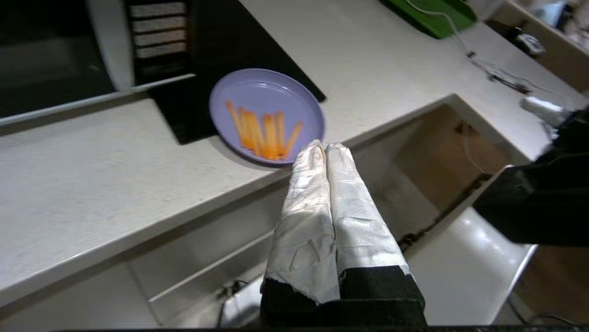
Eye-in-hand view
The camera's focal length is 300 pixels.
Quick one: depth of the plate in centimeters? -> 53.7
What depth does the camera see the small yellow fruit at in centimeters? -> Not in the image
